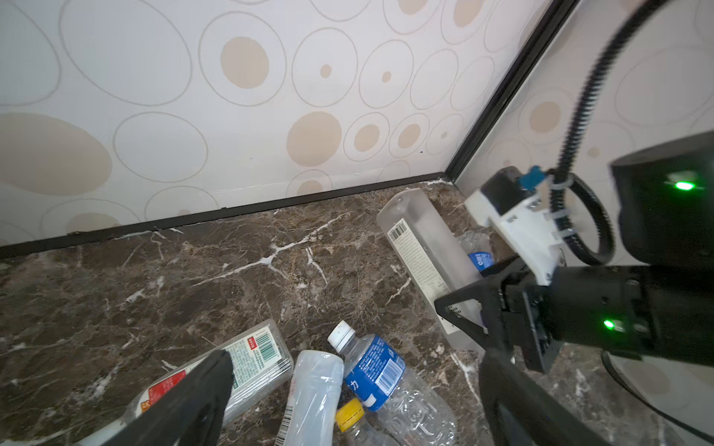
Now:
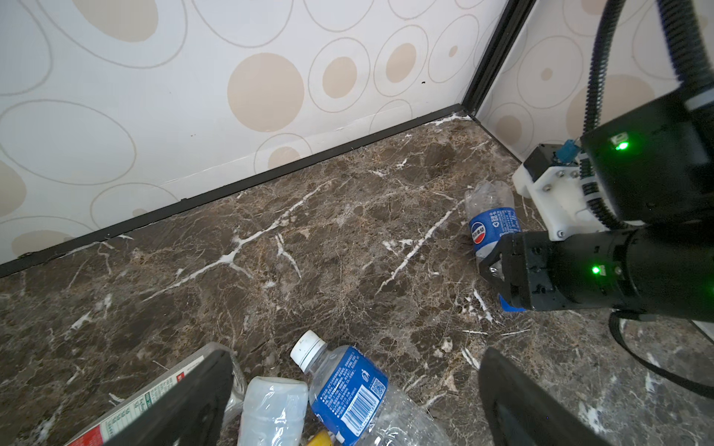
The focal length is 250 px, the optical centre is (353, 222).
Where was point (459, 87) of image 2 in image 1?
[444, 160]
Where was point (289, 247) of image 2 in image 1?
[317, 259]
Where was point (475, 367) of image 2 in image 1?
[461, 367]
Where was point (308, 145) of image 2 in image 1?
[330, 182]
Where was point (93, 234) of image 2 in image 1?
[141, 224]
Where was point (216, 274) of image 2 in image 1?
[256, 272]
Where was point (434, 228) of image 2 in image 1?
hidden
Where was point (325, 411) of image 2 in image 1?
[360, 378]
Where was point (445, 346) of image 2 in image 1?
[439, 349]
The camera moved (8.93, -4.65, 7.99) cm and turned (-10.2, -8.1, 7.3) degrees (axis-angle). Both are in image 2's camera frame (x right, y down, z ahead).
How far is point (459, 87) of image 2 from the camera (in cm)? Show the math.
In image 1: (444, 160)
Lens distortion: small, but non-square pixels can throw off triangulation
Depth ≈ 52.3 cm
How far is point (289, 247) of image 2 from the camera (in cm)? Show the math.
In image 1: (317, 259)
Lens distortion: small
Corrected for the turn = (317, 259) rotated by (10.2, 8.1, -7.3) degrees = (355, 216)
Shift in x = 355 - 289 = 66 px
Pixels from centre = 355 - 353 = 2 px
Depth = (focal length * move right - pixels from centre * move ahead) / shift = (250 * 8.93 - 2 * 7.99) / 66 = (2232.5 - 15.98) / 66 = 2216.52 / 66 = 33.6 cm
